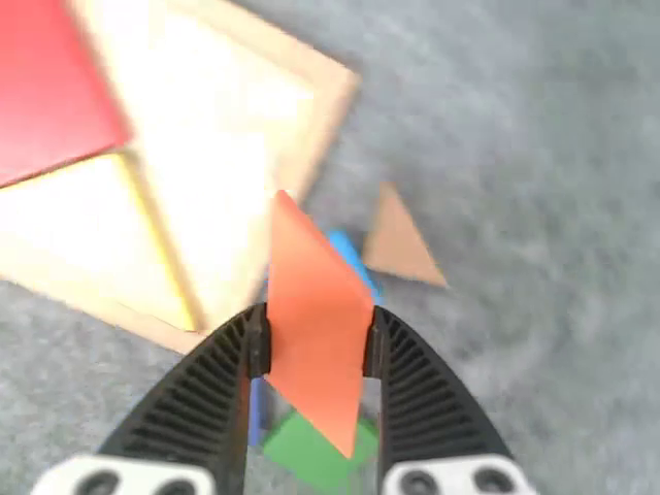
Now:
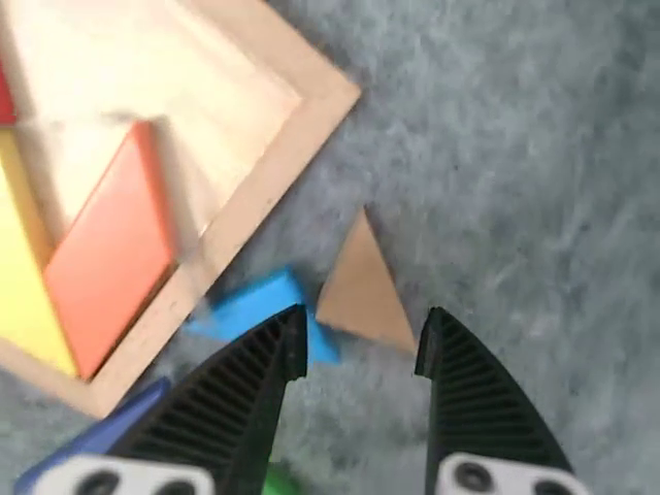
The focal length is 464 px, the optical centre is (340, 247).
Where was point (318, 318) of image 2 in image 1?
[367, 265]
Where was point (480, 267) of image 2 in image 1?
[480, 216]
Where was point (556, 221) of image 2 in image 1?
[531, 173]
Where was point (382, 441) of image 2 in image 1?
hidden
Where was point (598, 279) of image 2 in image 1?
[571, 215]
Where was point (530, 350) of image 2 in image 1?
[530, 277]
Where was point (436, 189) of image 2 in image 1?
[439, 160]
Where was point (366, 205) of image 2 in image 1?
[390, 178]
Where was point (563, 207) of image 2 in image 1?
[534, 162]
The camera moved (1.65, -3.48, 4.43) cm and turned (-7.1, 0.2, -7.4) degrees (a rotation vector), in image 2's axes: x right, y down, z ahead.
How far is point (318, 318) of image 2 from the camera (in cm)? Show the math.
Same point in image 1: (367, 265)
Lens distortion: small
With the camera's turn undone = (367, 265) rotated by (7.1, -0.2, 7.4) degrees = (367, 211)
Shift in y = 211 - 318 = -107 px
Pixels from centre = 211 - 247 = -36 px
Depth = (focal length * move down - pixels from centre * move ahead) / shift = (464 * (-3.48) - (-36) * 4.43) / (-107) = (-1614.72 - (-159.48)) / (-107) = -1455.24 / (-107) = 13.6 cm
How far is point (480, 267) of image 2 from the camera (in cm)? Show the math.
Same point in image 1: (480, 216)
Lens distortion: small
With the camera's turn undone = (480, 216) rotated by (7.1, -0.2, 7.4) degrees = (487, 176)
Shift in y = 176 - 267 = -91 px
Pixels from centre = 176 - 247 = -71 px
Depth = (focal length * move down - pixels from centre * move ahead) / shift = (464 * (-3.48) - (-71) * 4.43) / (-91) = (-1614.72 - (-314.53)) / (-91) = -1300.19 / (-91) = 14.3 cm
